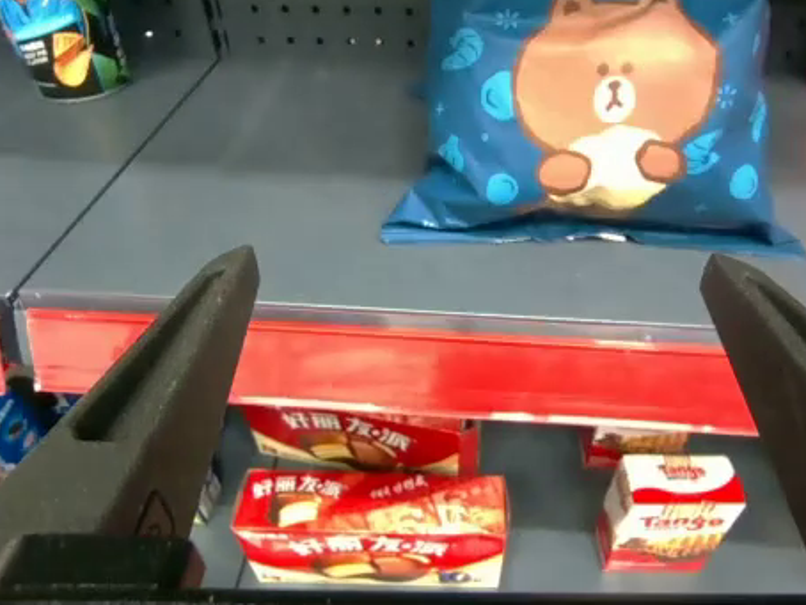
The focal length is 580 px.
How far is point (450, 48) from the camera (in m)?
0.27
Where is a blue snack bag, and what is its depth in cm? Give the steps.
Position in the image: (590, 110)
Endpoints: (427, 101), (766, 111)
Apparent span = sqrt((766 - 427)**2 + (111 - 101)**2) = 339 px
Physical span ~ 16.0 cm
Depth = focal length * physical span / apparent span = 580 * 16.0 / 339 = 27.4 cm
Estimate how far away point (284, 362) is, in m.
0.27
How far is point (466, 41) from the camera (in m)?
0.26
